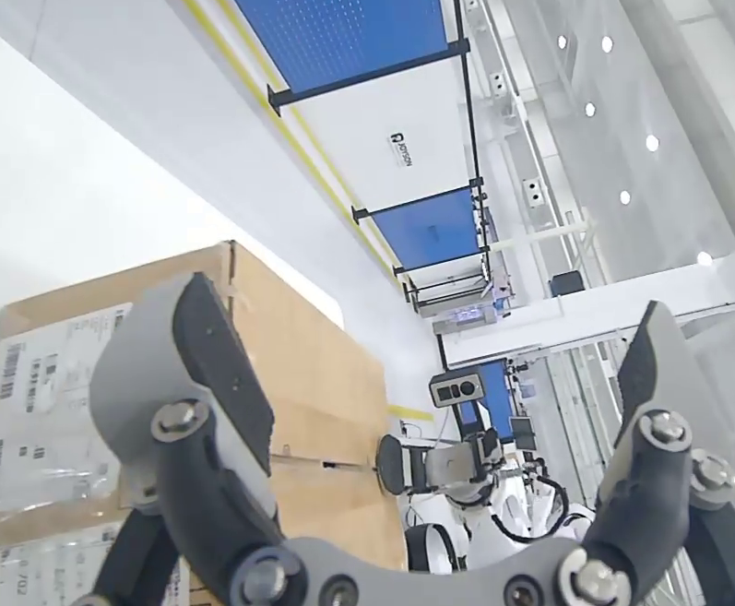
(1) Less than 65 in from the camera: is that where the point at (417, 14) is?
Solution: no
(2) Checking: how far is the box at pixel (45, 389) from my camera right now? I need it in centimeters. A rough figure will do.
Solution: 27
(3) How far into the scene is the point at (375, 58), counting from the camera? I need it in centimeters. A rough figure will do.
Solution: 236
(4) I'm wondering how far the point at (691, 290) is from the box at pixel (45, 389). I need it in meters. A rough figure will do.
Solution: 7.54
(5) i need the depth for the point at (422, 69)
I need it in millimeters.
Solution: 2443
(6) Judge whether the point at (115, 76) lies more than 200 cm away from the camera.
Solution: no
